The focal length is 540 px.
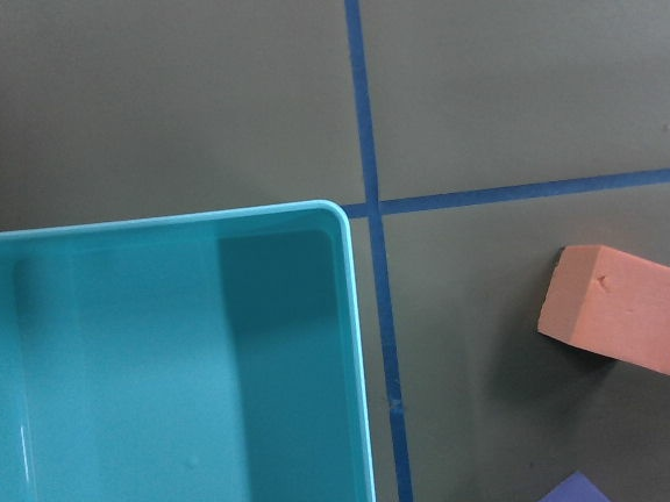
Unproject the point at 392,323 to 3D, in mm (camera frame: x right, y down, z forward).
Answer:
(40, 50, 372)

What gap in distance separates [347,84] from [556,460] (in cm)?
29.7

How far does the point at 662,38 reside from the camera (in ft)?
1.203

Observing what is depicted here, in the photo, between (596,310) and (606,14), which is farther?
(606,14)

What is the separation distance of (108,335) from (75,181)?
107 millimetres

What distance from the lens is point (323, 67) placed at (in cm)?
37.0

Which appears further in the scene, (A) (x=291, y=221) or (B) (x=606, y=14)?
(B) (x=606, y=14)

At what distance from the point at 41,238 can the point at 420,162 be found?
0.234m

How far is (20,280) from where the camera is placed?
0.371 metres

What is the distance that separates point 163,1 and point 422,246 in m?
0.245

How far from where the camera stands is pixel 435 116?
369 mm

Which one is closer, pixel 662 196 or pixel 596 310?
pixel 596 310

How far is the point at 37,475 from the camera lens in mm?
372

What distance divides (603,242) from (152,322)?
31.3 cm

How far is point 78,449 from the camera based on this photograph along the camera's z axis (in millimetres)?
373

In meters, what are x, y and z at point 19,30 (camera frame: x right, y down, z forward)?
(-0.217, -0.151, 0.372)

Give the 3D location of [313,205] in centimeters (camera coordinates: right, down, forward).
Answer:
(-1.1, -2.3, 27.2)

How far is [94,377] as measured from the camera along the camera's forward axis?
37.2 centimetres

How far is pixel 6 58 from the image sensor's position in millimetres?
372

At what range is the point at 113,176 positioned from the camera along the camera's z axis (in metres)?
0.372

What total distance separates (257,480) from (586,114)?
33.7cm
